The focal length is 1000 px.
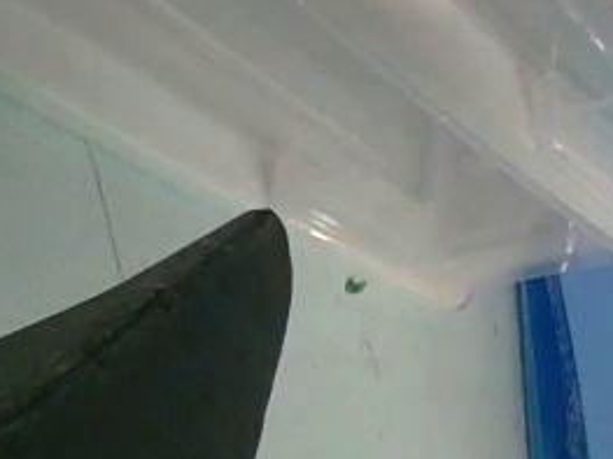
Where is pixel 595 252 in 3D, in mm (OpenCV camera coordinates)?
(71, 6, 241)

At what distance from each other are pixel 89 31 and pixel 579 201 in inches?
3.88

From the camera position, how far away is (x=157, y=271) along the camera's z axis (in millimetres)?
123

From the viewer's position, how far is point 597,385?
30.4 cm

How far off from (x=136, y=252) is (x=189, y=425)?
0.090 metres

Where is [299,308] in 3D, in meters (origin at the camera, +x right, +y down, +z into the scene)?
(0.000, 0.018, 0.240)

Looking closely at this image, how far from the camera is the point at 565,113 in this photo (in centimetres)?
18.8

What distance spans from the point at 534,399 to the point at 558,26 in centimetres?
16.1

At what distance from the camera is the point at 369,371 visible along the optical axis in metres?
0.253

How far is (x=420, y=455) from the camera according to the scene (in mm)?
262

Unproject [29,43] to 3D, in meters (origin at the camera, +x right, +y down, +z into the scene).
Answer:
(-0.047, -0.034, 0.192)

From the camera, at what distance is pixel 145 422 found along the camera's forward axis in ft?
0.364

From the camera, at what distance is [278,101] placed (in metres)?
0.210

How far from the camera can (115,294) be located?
118 millimetres

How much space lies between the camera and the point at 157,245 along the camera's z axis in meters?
0.213

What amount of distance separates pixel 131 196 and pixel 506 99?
7.6 centimetres

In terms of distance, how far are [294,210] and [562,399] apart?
0.379 feet
